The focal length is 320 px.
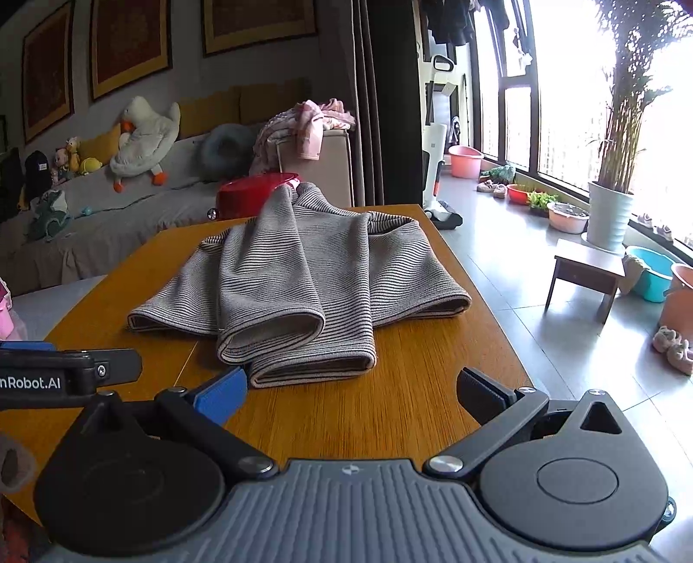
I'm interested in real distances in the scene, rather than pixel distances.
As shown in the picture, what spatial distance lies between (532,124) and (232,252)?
125.74 inches

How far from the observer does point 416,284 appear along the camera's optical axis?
311 millimetres

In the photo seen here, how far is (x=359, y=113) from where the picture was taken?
1.112 metres

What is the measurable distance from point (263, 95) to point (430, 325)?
1.799 m

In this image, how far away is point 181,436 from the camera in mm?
71

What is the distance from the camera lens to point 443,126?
5.669 feet

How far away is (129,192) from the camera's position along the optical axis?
60.43 inches

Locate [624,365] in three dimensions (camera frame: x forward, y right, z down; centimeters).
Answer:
(83.6, 99.5, 26.1)

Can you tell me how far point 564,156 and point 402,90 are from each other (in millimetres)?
1808

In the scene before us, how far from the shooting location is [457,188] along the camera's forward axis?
2938mm

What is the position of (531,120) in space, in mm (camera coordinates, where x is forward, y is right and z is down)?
(2423, 1743, -1664)

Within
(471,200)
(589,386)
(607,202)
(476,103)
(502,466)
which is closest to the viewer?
(502,466)

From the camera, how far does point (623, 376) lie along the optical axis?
2.629ft

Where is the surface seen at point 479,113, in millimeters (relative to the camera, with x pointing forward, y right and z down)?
(3477, 1667, -2330)

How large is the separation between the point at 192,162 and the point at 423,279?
1.666 m

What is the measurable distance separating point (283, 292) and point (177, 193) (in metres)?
1.418

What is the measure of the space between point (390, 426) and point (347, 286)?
0.149 meters

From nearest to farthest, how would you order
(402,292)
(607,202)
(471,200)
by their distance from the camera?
(402,292) < (607,202) < (471,200)

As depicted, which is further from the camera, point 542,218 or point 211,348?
point 542,218

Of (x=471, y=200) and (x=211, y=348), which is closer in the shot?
(x=211, y=348)

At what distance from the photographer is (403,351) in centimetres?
24.7

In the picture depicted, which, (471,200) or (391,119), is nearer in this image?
(391,119)

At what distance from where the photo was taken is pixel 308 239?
0.414 metres
